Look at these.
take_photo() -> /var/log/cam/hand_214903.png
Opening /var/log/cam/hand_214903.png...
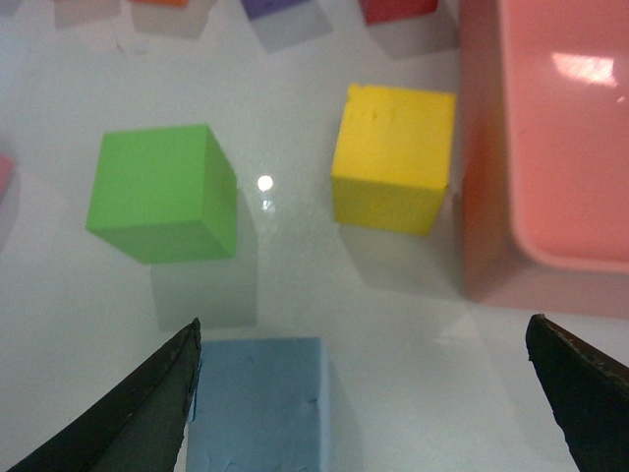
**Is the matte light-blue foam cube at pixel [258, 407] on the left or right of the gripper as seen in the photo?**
left

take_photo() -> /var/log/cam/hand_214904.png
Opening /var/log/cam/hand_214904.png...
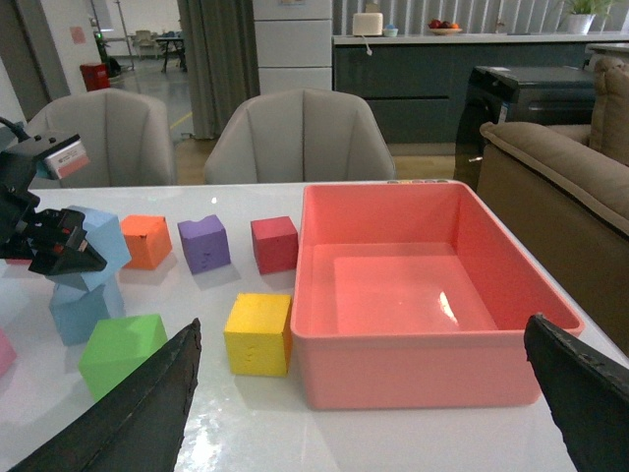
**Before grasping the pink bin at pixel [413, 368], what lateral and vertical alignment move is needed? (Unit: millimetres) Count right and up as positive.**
76, -193

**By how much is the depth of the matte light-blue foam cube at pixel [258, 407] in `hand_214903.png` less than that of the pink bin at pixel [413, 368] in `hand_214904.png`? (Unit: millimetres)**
173

